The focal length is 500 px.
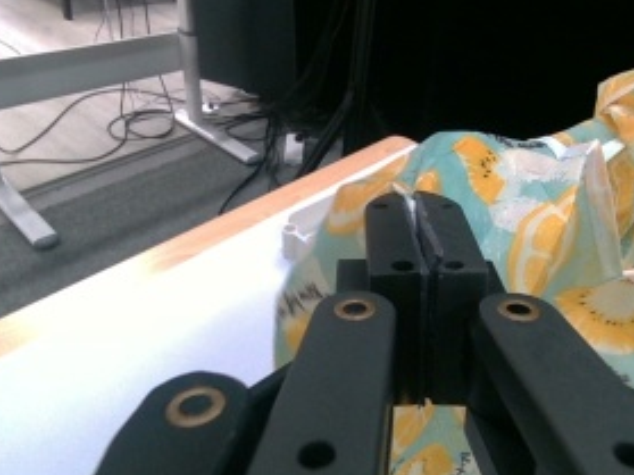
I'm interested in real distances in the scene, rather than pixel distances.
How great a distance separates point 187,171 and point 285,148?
39.1cm

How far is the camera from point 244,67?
6.787 ft

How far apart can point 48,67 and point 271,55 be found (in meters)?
0.740

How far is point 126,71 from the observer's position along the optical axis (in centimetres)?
182.0

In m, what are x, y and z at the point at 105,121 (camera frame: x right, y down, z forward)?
(-0.864, -0.479, 2.156)

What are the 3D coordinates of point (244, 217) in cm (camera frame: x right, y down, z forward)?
(-8.8, -2.5, 62.6)

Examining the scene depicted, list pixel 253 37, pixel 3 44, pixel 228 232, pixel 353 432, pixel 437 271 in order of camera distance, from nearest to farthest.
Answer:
pixel 353 432, pixel 437 271, pixel 228 232, pixel 253 37, pixel 3 44

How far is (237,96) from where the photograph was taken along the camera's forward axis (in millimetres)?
2377

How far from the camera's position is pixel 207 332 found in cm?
46.6

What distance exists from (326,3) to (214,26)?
1.779 ft

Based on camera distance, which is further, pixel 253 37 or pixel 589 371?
pixel 253 37

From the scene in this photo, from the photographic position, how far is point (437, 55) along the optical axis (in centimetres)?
156.9

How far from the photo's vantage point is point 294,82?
1.935 meters

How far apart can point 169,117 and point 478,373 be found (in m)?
2.276

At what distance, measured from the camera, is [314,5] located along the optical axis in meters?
1.732

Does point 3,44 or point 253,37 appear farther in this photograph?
point 3,44

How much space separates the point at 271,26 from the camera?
73.13 inches

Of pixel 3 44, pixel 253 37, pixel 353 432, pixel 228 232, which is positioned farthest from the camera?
pixel 3 44

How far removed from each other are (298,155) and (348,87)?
0.386 meters

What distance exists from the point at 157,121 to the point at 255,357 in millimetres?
1931

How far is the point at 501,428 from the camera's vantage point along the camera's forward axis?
0.240ft

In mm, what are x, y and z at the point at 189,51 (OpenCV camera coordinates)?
(-468, -696, 1917)

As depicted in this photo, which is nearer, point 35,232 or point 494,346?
point 494,346
